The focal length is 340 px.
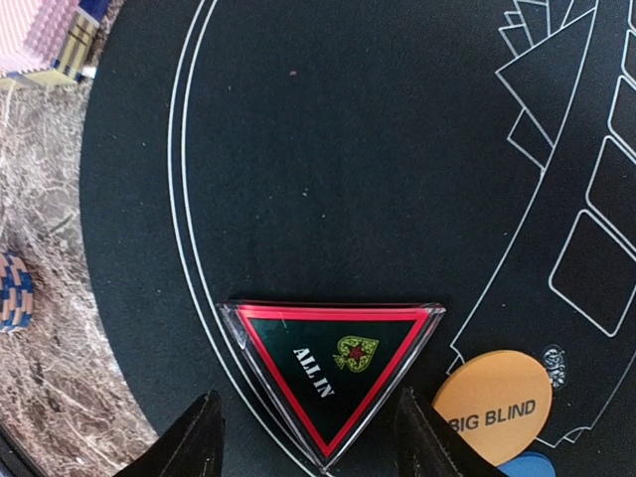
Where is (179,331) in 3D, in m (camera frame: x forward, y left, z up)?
(0.112, 0.046, -0.033)

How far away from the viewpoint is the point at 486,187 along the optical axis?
101 millimetres

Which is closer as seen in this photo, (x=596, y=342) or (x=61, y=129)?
(x=596, y=342)

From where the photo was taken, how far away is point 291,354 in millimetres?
103

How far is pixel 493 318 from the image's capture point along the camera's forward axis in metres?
0.10

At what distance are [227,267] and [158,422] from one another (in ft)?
0.23

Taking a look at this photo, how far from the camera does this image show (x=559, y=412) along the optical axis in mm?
96

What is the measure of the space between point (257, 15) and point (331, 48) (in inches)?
1.29

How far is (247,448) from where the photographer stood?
0.11 meters

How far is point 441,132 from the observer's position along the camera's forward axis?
102mm

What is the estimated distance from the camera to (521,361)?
97mm

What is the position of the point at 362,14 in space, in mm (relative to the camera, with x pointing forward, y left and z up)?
(105, -19, 82)

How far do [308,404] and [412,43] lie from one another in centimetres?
12.9

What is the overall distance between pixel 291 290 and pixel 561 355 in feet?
0.34

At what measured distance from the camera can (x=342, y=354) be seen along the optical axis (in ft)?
0.33

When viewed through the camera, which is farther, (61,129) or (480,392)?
(61,129)

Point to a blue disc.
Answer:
[527,465]
